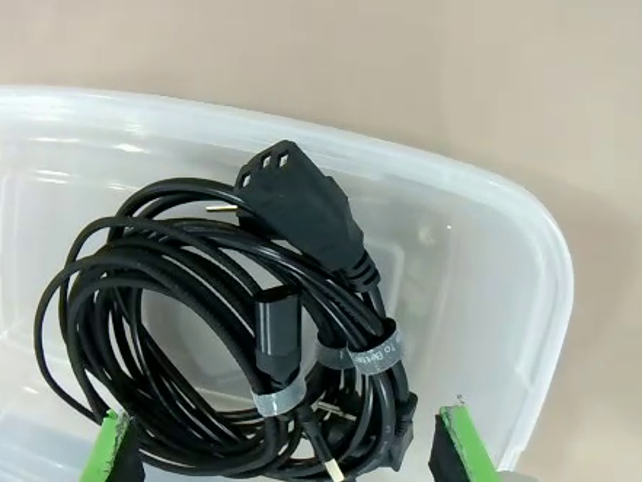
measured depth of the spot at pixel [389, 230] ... 278 mm
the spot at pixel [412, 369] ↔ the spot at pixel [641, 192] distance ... 168 mm
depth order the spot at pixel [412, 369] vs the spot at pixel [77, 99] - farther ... the spot at pixel [412, 369]
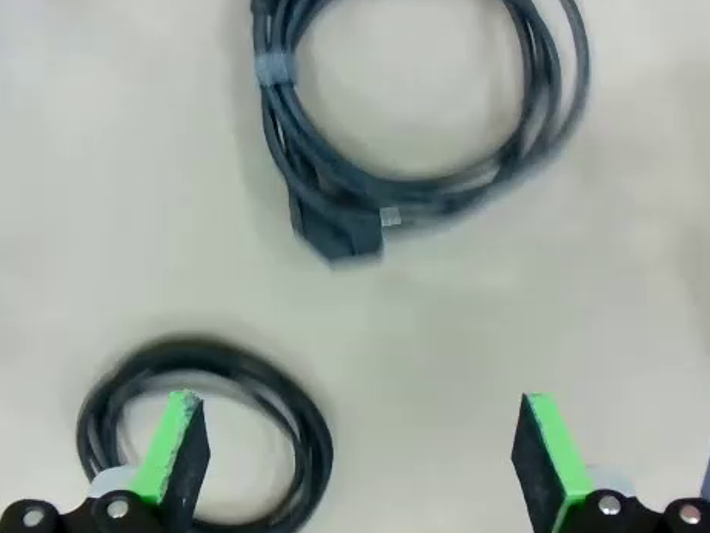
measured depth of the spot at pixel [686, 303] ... 309 mm
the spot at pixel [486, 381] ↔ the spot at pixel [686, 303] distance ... 141 mm
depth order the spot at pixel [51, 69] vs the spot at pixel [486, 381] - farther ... the spot at pixel [486, 381]
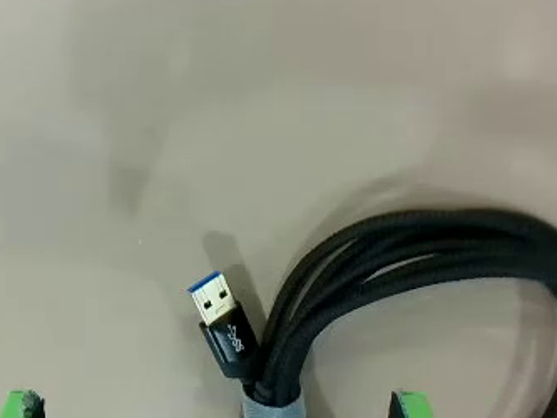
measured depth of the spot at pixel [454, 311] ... 191 mm
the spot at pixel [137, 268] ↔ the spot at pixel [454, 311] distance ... 104 mm
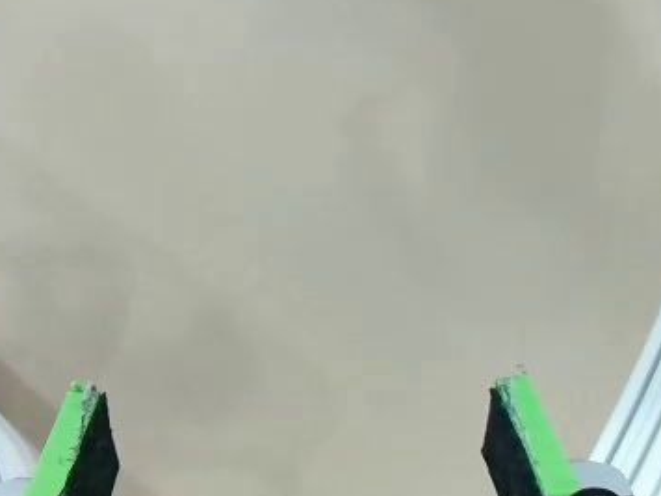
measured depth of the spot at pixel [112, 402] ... 390 mm
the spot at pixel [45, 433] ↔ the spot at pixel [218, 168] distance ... 205 mm
